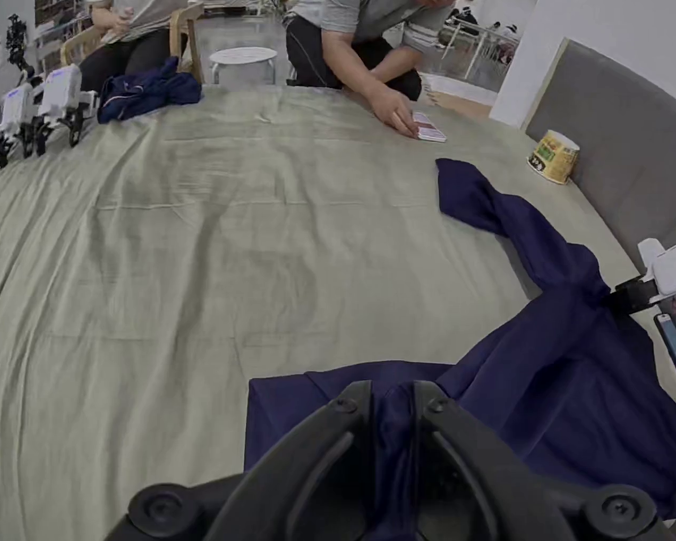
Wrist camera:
Query: Which is nearer to us in this shot, the spot at pixel (410, 154) or the spot at pixel (308, 4)?
Result: The spot at pixel (410, 154).
Query: Range to the spot at pixel (566, 271), in cm?
Result: 33.6 centimeters.
Query: The spot at pixel (542, 277) and the spot at pixel (330, 144): which of them is farther from the lens?
Result: The spot at pixel (330, 144).
